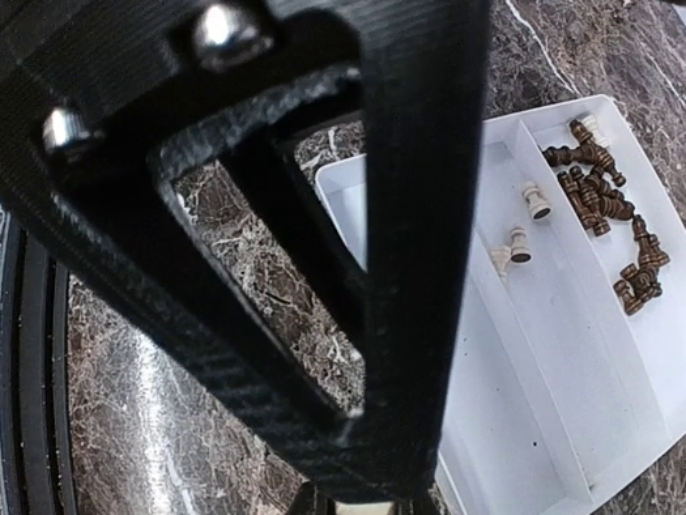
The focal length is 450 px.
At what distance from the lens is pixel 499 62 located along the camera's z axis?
361 millimetres

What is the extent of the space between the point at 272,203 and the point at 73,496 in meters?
0.260

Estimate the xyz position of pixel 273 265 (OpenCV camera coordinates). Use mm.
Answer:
(-44, 5, 283)

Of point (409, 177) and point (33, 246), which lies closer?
point (409, 177)

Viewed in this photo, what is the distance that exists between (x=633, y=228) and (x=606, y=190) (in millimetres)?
42

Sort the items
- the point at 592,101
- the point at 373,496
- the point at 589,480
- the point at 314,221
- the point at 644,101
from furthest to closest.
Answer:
the point at 644,101, the point at 592,101, the point at 589,480, the point at 314,221, the point at 373,496

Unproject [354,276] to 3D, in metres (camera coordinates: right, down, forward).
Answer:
(0.003, 0.004, 0.097)

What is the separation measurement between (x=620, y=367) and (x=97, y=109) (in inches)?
13.37

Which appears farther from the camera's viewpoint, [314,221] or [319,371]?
[319,371]

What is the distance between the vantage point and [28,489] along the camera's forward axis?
0.218 m

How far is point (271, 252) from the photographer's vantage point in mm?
285

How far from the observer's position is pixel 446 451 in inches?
10.02

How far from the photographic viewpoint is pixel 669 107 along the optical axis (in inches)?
14.90

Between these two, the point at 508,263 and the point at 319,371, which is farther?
the point at 508,263

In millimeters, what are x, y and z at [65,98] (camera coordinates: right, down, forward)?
(-28, -16, 37)

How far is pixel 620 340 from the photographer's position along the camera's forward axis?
0.270 meters

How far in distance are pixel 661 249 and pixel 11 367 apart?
1.667 feet

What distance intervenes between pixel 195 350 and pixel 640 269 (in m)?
0.349

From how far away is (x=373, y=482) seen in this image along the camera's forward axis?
6.0 cm

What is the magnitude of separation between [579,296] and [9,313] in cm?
40.7

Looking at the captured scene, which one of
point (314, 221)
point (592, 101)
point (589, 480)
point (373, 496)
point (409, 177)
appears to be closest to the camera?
point (409, 177)

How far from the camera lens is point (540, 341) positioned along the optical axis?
0.923ft

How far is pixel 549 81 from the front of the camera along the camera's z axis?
0.361 meters
